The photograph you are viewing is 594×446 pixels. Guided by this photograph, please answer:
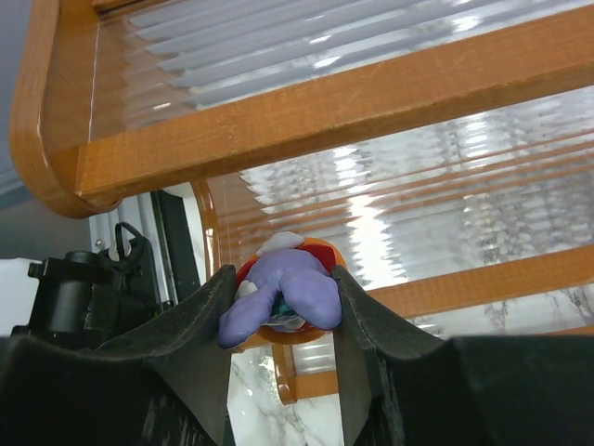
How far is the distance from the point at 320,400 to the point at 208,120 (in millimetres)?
312

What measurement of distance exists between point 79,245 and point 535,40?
51.0cm

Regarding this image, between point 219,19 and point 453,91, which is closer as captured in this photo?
point 453,91

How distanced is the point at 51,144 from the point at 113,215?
0.390 m

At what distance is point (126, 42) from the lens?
149 mm

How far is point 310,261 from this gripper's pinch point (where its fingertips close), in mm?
22

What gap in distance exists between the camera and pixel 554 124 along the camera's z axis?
1.302ft

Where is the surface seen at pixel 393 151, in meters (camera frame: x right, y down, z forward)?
(0.109, -0.085, 0.424)

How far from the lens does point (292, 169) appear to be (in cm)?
44.2

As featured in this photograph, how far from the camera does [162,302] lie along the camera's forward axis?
41.2cm

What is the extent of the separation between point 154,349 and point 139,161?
66 millimetres

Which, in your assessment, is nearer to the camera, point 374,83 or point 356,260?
point 374,83

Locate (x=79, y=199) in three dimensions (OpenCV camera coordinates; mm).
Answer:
(-69, -8, 113)

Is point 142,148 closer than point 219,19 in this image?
Yes

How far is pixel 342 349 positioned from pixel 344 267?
0.190 feet

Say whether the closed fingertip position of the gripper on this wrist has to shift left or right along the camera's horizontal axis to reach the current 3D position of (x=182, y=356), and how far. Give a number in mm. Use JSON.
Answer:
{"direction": "left", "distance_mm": 17}

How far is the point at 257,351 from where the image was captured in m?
0.375

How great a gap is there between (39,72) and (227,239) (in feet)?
0.485

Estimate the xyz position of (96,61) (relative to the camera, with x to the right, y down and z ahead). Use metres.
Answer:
(-0.078, -0.062, 0.138)

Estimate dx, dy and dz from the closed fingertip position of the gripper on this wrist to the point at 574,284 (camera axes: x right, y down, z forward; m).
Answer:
(0.157, 0.013, 0.049)

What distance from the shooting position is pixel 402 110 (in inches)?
3.98

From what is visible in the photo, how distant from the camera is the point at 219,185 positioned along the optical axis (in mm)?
252

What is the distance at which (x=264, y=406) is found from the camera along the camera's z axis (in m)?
0.355

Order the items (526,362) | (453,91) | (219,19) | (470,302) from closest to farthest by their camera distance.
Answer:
1. (526,362)
2. (453,91)
3. (219,19)
4. (470,302)

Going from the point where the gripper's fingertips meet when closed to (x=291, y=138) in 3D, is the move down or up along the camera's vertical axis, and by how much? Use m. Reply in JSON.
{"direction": "up", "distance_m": 0.044}

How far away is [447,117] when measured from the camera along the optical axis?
0.345 feet

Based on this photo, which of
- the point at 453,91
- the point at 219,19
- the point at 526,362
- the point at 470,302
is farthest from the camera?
the point at 470,302
